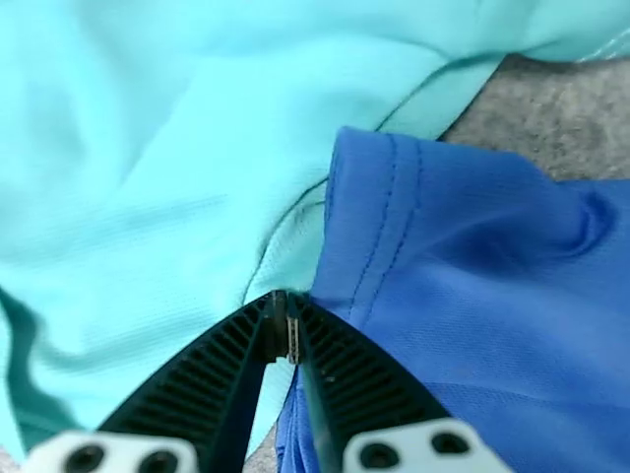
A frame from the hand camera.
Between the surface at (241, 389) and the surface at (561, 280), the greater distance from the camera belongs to the surface at (561, 280).
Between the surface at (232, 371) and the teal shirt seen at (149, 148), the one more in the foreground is the surface at (232, 371).
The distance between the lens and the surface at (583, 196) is one hundred twenty-four millimetres.
